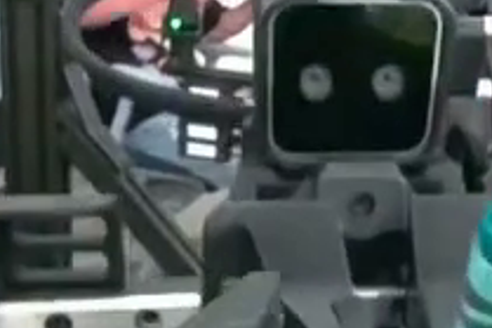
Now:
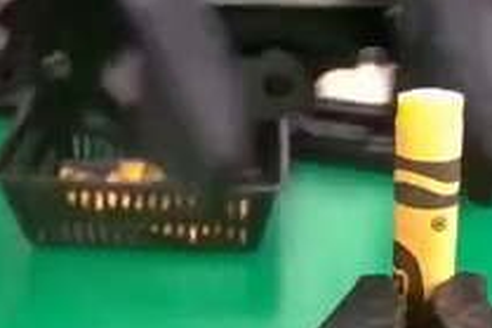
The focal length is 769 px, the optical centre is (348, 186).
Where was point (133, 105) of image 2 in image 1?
moved
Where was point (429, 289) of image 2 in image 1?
moved
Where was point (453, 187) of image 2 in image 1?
moved
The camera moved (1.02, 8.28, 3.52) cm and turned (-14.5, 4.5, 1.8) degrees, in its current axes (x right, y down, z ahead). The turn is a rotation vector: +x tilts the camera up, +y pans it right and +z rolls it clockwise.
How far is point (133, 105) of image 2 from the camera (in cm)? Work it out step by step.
Same point in image 1: it moved, so can't triangulate
Estimated depth ≈ 14.6 cm
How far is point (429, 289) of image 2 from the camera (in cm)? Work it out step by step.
Same point in image 1: it moved, so can't triangulate
Estimated depth ≈ 10.0 cm
